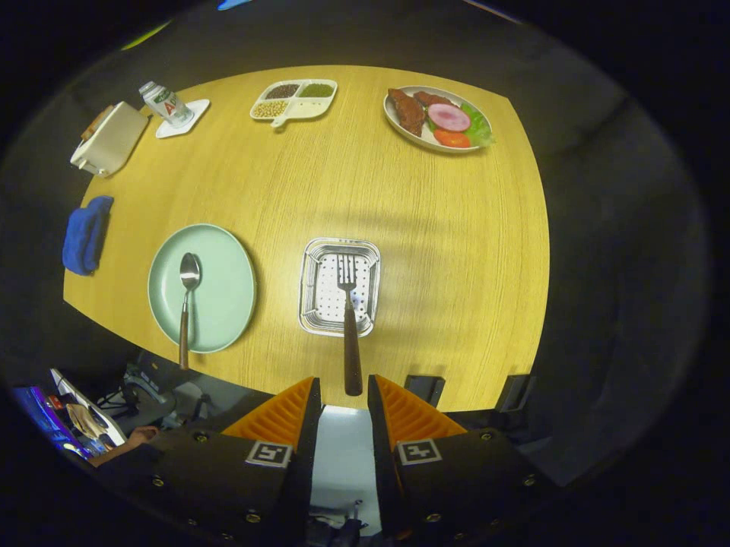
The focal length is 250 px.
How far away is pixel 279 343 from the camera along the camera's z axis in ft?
1.057

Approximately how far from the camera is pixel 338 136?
1.189 feet

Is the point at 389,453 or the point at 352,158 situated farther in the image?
the point at 352,158

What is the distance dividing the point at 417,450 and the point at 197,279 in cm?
38.0

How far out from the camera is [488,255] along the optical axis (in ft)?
1.093

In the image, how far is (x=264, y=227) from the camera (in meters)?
0.341

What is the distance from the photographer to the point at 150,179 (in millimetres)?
349

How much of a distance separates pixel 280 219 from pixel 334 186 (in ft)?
0.319

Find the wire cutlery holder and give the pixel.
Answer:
[312,261]

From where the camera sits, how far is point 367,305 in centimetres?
31.3

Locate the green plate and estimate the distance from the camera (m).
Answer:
(227,304), 0.323 m

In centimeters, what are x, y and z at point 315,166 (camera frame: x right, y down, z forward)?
(-7.3, -19.3, 35.3)

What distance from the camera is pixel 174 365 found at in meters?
0.728

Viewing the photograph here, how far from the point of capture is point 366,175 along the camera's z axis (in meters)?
0.351

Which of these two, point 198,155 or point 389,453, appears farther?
point 198,155

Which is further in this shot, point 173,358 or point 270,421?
point 173,358

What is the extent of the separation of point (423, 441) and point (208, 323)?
363mm

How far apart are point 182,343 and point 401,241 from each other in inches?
14.18

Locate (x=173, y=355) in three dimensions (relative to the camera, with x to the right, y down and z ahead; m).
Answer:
(-0.330, 0.164, 0.317)

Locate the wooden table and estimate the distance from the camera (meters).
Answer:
[439, 229], 0.338 meters
